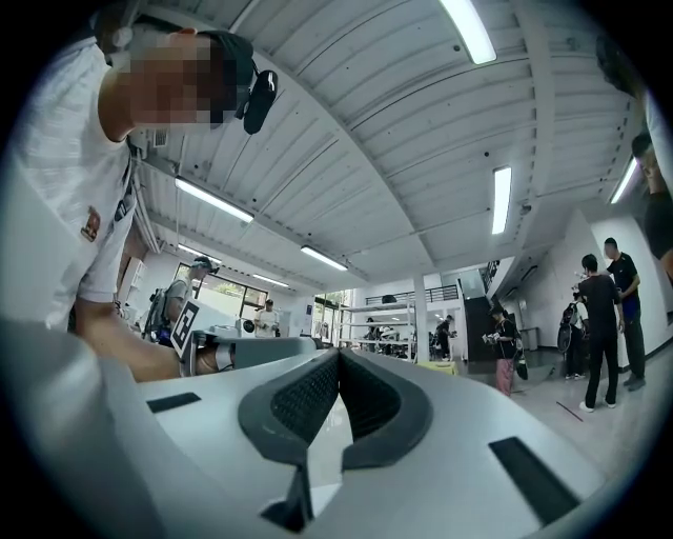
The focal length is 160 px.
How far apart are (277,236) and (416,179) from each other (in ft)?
8.516

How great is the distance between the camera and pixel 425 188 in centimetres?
177.5

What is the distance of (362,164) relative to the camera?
1.428 meters

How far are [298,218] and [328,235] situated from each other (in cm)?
65.8

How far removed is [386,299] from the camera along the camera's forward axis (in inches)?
149.07

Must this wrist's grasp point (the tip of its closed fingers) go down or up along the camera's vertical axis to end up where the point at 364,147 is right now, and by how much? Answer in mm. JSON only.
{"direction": "up", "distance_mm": 1296}

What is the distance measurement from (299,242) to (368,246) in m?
1.377

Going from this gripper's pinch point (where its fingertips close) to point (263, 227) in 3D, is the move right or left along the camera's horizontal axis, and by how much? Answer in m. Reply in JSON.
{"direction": "left", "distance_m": 1.290}

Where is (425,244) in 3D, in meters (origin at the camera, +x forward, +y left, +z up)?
(2.906, -1.716, 0.470)

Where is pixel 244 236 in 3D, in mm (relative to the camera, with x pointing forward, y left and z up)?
(3070, 2012, 686)

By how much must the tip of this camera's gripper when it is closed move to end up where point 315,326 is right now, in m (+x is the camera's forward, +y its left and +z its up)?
(5.270, 0.795, -2.006)

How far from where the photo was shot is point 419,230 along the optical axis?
7.969ft

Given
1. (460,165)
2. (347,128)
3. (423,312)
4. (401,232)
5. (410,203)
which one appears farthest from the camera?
(423,312)

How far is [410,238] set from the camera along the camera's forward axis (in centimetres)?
256.9

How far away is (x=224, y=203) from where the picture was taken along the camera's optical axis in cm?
177.8

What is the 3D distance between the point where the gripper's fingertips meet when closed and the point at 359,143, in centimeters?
176.6

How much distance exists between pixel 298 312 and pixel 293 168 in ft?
15.648

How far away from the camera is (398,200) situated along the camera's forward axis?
1.824 metres

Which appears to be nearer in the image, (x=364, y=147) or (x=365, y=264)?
(x=364, y=147)

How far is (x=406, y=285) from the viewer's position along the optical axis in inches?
202.52

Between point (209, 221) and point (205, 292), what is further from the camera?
point (205, 292)

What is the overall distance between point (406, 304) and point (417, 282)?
70.8 centimetres

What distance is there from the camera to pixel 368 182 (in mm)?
1824

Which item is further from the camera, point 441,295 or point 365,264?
point 441,295

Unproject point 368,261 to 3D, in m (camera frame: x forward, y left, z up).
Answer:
(3.767, -0.716, 0.164)

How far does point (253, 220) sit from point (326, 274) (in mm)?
2576

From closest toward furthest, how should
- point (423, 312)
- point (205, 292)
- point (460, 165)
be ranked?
point (460, 165)
point (423, 312)
point (205, 292)
